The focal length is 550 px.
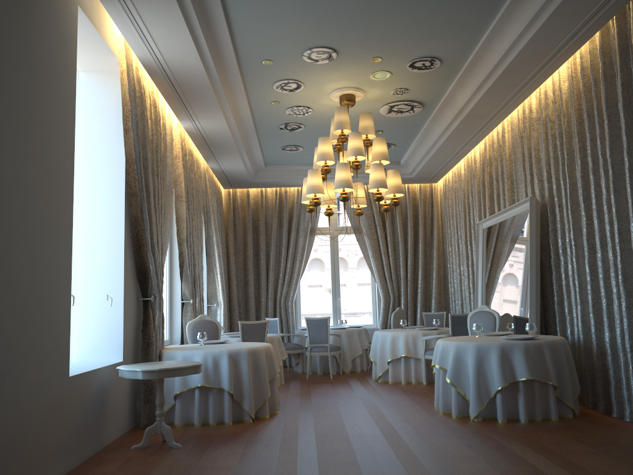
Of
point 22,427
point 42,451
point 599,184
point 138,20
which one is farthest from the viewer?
point 599,184

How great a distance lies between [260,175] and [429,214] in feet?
13.4

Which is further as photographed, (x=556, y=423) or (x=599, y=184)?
(x=599, y=184)

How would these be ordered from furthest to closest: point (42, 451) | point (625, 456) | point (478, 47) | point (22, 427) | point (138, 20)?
1. point (478, 47)
2. point (138, 20)
3. point (625, 456)
4. point (42, 451)
5. point (22, 427)

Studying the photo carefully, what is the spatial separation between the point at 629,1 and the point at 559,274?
333 cm

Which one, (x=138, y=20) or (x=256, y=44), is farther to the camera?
(x=256, y=44)

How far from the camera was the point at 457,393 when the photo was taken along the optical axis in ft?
20.1

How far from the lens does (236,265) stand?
12.6 metres

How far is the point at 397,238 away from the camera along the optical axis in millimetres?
12730

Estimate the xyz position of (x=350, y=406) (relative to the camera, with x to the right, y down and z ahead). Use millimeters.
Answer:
(431, 2162, 7010)

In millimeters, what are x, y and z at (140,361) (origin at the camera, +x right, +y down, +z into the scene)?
(-2099, 1479, 6541)

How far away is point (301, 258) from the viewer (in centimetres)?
1236

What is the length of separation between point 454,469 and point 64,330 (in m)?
3.29

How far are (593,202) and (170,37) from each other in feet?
16.1

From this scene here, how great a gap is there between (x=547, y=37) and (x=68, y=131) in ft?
16.1

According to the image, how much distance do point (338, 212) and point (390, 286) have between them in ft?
25.0

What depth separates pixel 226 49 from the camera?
636cm

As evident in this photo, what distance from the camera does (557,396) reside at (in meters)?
5.97

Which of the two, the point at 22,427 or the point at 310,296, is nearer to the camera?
the point at 22,427

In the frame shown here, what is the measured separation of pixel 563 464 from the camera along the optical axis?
422cm

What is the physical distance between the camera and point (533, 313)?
701 centimetres

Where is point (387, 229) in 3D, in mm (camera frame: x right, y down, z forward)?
(1629, -178, 12613)

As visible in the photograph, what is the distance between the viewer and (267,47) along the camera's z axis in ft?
21.2
